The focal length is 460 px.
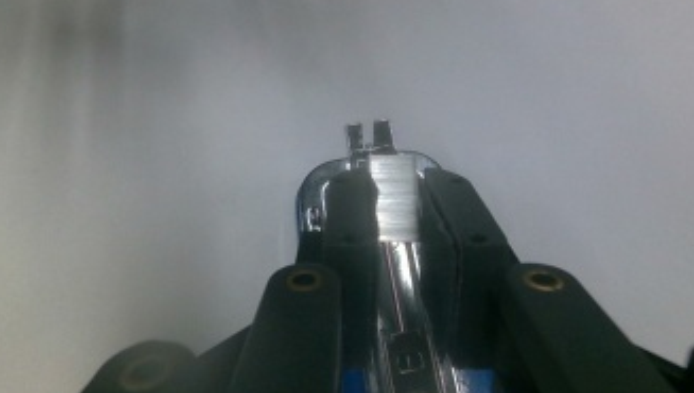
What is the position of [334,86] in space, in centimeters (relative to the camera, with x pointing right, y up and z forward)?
(-0.6, 5.1, 21.0)

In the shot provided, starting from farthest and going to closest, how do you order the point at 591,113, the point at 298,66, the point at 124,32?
the point at 124,32 → the point at 298,66 → the point at 591,113

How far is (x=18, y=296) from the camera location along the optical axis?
0.558 feet

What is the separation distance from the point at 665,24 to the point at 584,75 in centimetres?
5.6

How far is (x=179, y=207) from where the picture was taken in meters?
0.184

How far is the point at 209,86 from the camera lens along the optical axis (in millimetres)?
216

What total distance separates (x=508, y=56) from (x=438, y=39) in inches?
1.34

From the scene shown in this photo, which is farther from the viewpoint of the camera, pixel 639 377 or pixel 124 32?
pixel 124 32

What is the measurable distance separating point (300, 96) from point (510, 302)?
0.162m

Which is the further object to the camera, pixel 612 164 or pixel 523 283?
pixel 612 164

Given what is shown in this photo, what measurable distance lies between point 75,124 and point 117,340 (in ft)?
0.349

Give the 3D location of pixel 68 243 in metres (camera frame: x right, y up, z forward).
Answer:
(-0.107, -0.018, 0.179)

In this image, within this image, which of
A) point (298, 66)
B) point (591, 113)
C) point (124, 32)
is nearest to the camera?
point (591, 113)

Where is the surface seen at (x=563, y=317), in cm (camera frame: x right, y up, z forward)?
(2.8, -1.6, 6.0)

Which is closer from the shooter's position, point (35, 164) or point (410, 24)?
point (35, 164)

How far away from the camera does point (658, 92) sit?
0.641 ft

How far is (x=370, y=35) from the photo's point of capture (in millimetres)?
226

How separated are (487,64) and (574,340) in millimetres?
178

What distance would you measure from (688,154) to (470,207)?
148mm

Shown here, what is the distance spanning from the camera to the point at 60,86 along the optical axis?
22.3 cm

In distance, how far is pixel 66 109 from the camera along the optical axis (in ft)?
0.703

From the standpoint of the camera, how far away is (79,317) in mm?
164

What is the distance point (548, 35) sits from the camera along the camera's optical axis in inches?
8.56
